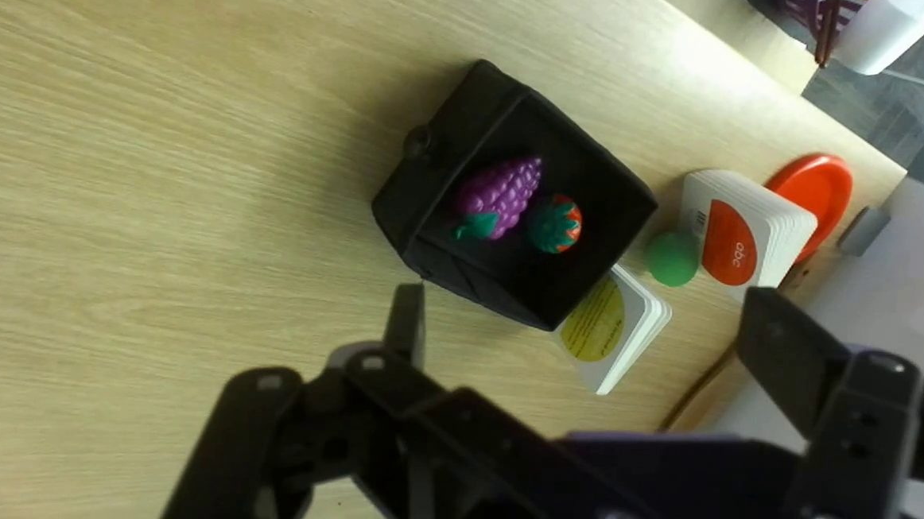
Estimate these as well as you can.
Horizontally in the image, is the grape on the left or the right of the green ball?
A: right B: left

B

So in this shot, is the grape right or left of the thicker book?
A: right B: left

B

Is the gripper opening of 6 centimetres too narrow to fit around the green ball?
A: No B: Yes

A

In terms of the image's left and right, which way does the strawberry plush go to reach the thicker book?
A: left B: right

B

